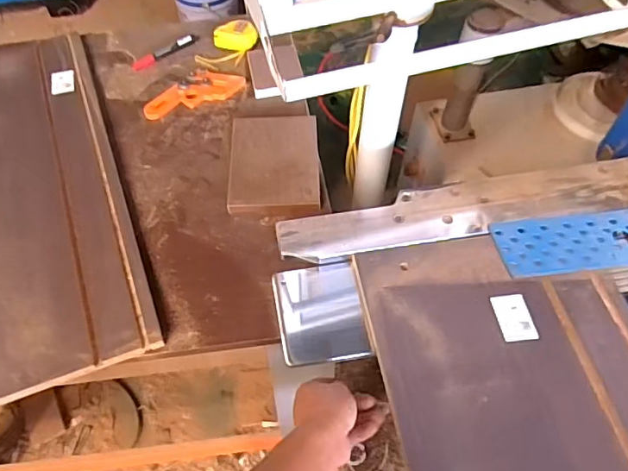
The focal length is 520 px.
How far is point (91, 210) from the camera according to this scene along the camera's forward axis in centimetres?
77.0

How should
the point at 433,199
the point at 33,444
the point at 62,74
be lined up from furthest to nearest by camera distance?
1. the point at 33,444
2. the point at 62,74
3. the point at 433,199

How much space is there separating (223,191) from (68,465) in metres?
0.86

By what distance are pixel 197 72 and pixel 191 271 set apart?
437mm

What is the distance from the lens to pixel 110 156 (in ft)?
2.79

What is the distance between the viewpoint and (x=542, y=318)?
65.8 cm

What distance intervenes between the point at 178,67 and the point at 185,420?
0.96 metres

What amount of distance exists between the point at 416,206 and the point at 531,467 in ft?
1.16

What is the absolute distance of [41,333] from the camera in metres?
0.65

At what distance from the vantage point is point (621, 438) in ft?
1.91

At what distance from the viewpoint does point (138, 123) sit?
89.9 centimetres

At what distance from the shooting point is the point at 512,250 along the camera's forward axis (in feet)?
2.16

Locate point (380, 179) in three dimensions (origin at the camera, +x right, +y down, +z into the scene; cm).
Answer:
(12.0, -10.1, 95.1)

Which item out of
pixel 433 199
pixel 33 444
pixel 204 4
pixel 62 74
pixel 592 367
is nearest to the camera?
pixel 592 367

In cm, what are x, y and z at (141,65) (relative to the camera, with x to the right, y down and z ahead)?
(-34.1, -33.6, 99.2)

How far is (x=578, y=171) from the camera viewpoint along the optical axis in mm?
808

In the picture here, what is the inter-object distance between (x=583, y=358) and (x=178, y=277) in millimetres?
522

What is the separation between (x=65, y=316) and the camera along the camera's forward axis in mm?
662

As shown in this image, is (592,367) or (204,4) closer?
(592,367)

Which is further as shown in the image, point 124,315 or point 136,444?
point 136,444

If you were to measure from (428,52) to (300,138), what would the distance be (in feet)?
0.76

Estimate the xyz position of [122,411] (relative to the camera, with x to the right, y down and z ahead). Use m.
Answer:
(-0.545, 0.503, 1.424)

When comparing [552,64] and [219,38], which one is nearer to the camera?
[219,38]
